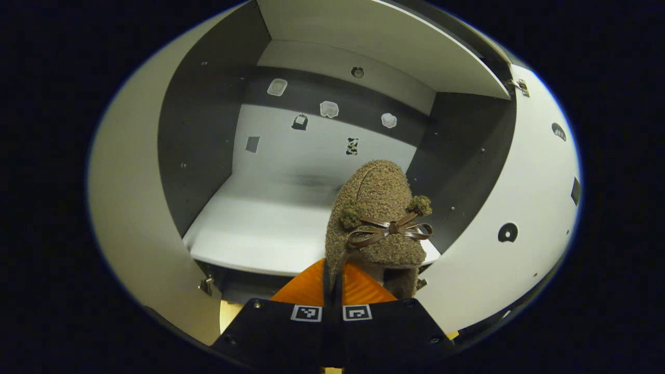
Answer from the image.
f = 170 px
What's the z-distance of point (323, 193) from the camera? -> 0.409 m.
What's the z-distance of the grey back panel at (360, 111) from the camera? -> 0.346 m.
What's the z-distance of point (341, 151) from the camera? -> 0.397 m.
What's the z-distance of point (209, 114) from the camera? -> 0.174 m.
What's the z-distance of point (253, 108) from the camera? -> 0.299 m.
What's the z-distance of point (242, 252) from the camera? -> 0.182 m.
